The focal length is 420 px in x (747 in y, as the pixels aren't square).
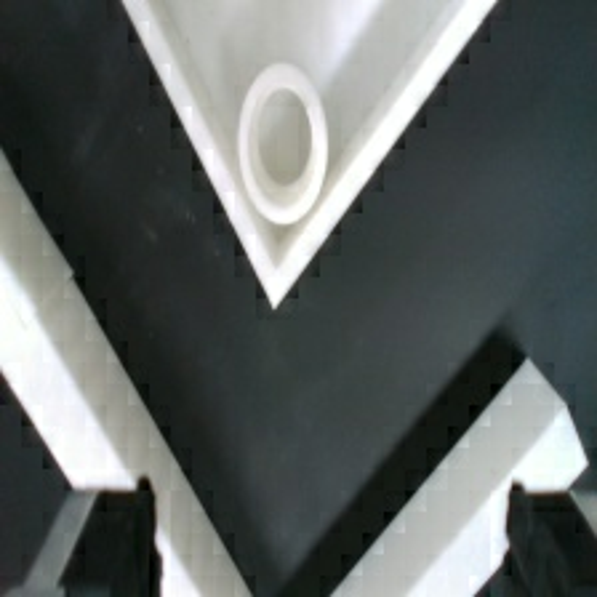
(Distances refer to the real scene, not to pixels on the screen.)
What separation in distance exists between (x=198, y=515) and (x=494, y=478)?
134 mm

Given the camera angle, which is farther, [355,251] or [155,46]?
[355,251]

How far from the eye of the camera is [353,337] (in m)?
0.198

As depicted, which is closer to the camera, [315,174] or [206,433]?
[315,174]

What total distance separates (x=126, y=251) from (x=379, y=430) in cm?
12.7

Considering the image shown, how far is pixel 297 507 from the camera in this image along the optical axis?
211 millimetres

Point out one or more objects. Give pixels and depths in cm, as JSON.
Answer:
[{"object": "round socket", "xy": [283, 139], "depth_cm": 18.1}]

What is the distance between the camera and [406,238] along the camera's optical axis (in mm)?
191

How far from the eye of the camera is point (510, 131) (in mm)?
185

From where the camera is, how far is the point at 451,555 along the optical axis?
0.185 metres

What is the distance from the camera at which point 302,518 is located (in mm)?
212

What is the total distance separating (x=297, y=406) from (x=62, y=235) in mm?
113

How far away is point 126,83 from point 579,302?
21.2 centimetres

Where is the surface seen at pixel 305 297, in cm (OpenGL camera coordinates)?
(0.1, -0.1, -19.4)

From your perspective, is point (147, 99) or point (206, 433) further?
point (206, 433)

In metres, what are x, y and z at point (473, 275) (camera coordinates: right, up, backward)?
(0.079, 0.005, -0.195)

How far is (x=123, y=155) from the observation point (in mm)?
180

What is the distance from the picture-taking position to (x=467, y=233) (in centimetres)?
19.2
